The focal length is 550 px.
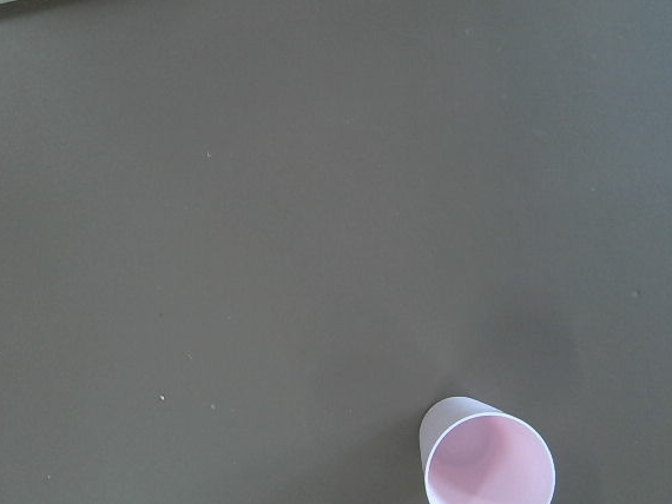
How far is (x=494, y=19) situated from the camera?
40.6 cm

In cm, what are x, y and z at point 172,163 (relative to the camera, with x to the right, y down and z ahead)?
(-11.9, -6.5, 39.9)

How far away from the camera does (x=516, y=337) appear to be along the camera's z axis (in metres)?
0.40

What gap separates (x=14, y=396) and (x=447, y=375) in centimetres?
31.7

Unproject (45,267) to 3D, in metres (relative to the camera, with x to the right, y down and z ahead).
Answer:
(-0.212, 0.012, 0.396)

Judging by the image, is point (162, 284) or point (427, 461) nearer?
point (427, 461)

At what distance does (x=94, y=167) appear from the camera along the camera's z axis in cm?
39.8

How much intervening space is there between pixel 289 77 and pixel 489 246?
19.2 centimetres

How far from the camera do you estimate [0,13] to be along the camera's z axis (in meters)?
0.40

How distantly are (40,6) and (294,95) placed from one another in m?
0.20

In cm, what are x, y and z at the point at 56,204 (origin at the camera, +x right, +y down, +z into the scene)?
(-20.4, -3.5, 39.7)

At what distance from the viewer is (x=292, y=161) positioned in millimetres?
401

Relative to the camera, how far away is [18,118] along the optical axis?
0.40 meters

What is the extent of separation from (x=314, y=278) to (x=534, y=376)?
0.18 m

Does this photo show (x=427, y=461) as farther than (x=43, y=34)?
No

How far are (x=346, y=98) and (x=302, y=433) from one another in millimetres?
247

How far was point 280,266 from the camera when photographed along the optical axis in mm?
399

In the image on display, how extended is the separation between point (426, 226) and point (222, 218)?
14.9cm

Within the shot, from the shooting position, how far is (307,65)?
40.2 centimetres

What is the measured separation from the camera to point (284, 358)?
0.40 m
